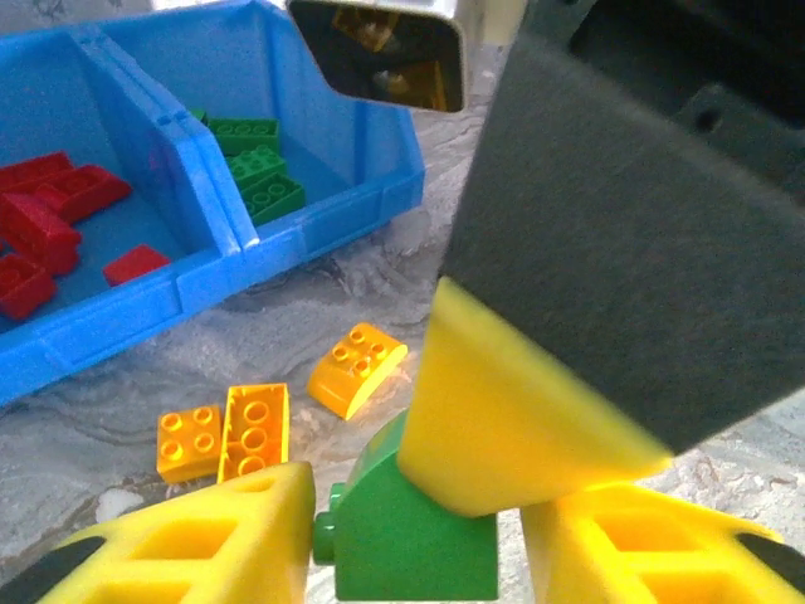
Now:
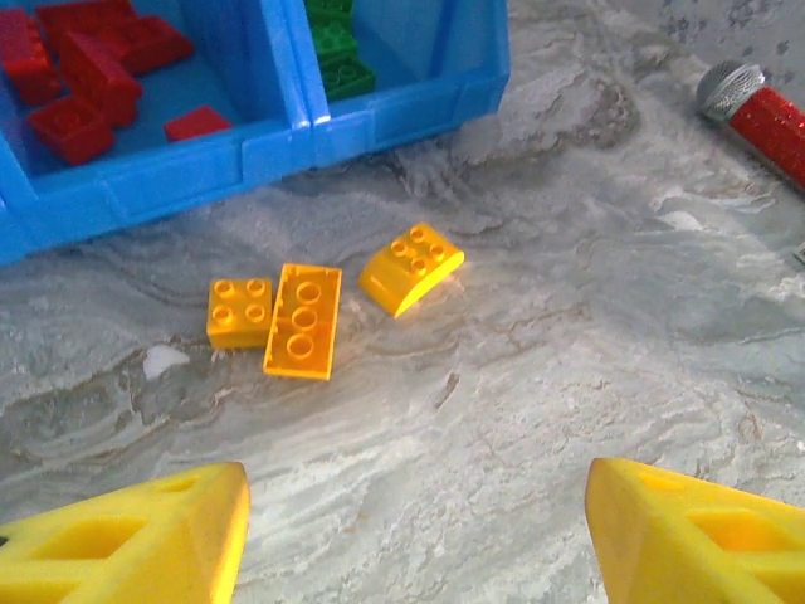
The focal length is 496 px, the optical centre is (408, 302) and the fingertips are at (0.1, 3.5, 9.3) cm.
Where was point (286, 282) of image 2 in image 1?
[233, 405]
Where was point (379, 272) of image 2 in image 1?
[325, 378]
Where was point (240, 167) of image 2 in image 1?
[179, 300]
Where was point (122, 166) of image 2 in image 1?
[60, 320]
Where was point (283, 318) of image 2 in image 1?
[233, 443]
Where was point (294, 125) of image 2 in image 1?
[225, 253]
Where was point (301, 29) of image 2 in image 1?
[220, 169]
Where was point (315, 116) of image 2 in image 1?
[244, 241]
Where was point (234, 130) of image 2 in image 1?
[168, 266]
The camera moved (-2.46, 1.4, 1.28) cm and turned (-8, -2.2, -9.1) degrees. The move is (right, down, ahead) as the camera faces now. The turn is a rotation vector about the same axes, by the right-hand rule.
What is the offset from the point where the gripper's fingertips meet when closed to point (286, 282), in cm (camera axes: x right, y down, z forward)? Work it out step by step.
In image 1: (233, 405)
Lens distortion: small
Without the rotation = (233, 405) rotated by (8, 2.2, 9.1) degrees = (248, 307)
Parallax in x = 248 - 286 = -38 px
Pixels from centre = 248 - 408 = -160 px
Depth = (focal length * move right - pixels from centre * move ahead) / parallax = (496 * (-2.46) - (-160) * 1.28) / (-38) = (-1220.16 - (-204.8)) / (-38) = -1015.36 / (-38) = 26.7 cm
Right of the camera = (x - centre x) * depth / focal length = (286 - 408) * 26.7 / 496 = -6.6 cm
Down from the camera = (y - centre y) * depth / focal length = (282 - 302) * 26.7 / 496 = -1.1 cm
Offset = (right, down, depth) - fingertips = (-6.6, -1.1, 26.7) - (0.1, 3.5, 9.3) = (-6.7, -4.6, 17.4) cm
Between the fingers? no
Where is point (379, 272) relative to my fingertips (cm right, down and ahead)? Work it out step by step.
In image 1: (325, 378)
Lens distortion: small
Without the rotation = (325, 378) rotated by (8, 2.2, 9.1) degrees = (340, 296)
Parallax in x = 340 - 379 = -39 px
Pixels from centre = 340 - 408 = -68 px
Depth = (focal length * move right - pixels from centre * move ahead) / parallax = (496 * (-2.46) - (-68) * 1.28) / (-39) = (-1220.16 - (-87.04)) / (-39) = -1133.12 / (-39) = 29.1 cm
Right of the camera = (x - centre x) * depth / focal length = (379 - 408) * 29.1 / 496 = -1.7 cm
Down from the camera = (y - centre y) * depth / focal length = (272 - 302) * 29.1 / 496 = -1.8 cm
Offset = (right, down, depth) - fingertips = (-1.7, -1.8, 29.1) - (0.1, 3.5, 9.3) = (-1.8, -5.3, 19.8) cm
Between the fingers? no
